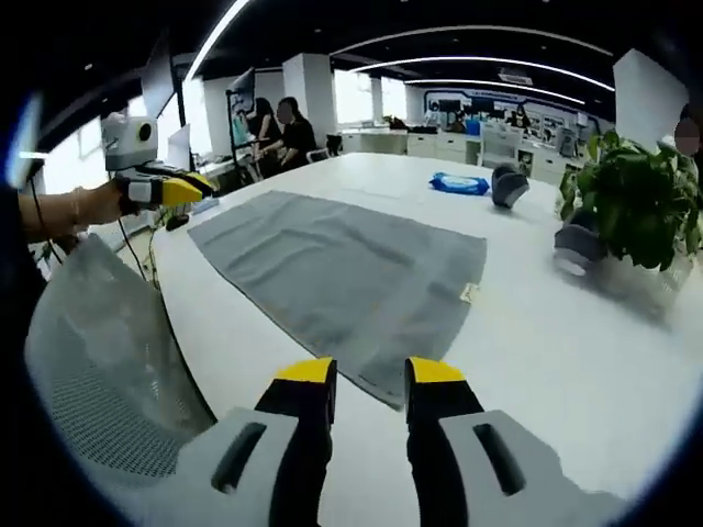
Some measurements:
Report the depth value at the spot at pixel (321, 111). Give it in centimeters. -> 408.1 cm
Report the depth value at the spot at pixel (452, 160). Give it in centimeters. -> 252.4 cm
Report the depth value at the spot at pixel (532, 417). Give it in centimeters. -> 13.1 cm
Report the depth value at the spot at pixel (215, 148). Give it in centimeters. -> 365.6 cm
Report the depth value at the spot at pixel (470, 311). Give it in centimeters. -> 25.8 cm
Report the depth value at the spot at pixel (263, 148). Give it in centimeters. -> 224.2 cm
